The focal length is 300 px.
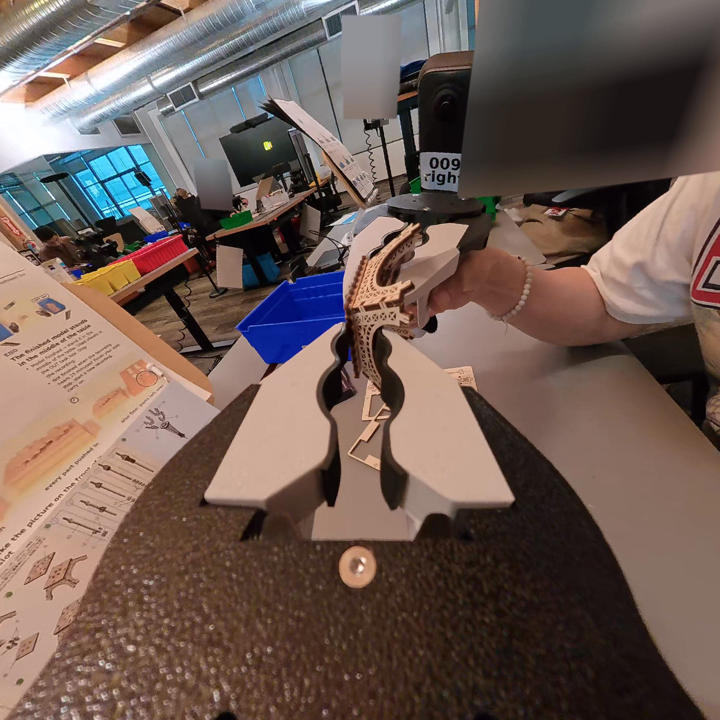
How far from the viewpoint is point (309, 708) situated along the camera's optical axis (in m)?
0.037

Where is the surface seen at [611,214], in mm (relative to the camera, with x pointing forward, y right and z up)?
(948, 790, 457)

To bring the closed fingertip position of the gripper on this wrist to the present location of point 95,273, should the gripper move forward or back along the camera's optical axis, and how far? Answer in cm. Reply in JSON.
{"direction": "forward", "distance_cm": 144.5}

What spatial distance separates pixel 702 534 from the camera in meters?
0.240

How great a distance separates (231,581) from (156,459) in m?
0.359

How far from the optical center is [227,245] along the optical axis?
3.349m

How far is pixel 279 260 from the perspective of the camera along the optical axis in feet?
13.269

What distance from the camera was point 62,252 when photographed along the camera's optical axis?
201.2cm

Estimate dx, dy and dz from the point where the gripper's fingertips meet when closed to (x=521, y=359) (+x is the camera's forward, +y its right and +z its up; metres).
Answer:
(0.296, 0.240, -0.014)

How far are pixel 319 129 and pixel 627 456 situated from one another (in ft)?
4.399

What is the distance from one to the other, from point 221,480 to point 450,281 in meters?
0.204

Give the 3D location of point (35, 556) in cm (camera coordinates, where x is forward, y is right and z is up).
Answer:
(25.1, -26.9, -16.3)

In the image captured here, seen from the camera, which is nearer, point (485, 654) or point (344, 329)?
point (485, 654)

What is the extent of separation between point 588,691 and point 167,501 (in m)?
0.075

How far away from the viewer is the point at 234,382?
62.9 cm

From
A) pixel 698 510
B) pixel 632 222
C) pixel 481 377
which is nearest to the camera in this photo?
pixel 698 510

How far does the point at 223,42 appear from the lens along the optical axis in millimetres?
4749

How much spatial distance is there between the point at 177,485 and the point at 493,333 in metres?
0.525

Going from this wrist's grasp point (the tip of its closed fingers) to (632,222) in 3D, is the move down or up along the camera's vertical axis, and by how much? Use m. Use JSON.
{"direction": "up", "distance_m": 0.134}

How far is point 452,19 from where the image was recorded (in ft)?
16.117

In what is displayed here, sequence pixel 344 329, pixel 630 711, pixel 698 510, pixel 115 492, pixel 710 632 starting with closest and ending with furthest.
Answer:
pixel 630 711, pixel 344 329, pixel 710 632, pixel 698 510, pixel 115 492

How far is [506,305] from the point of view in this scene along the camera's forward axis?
12.09 inches

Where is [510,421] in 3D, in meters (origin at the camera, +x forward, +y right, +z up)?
(0.372, 0.185, -0.075)

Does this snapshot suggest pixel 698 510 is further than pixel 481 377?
No

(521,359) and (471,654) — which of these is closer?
(471,654)

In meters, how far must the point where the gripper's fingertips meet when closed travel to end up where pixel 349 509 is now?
0.263

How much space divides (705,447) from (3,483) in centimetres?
64.8
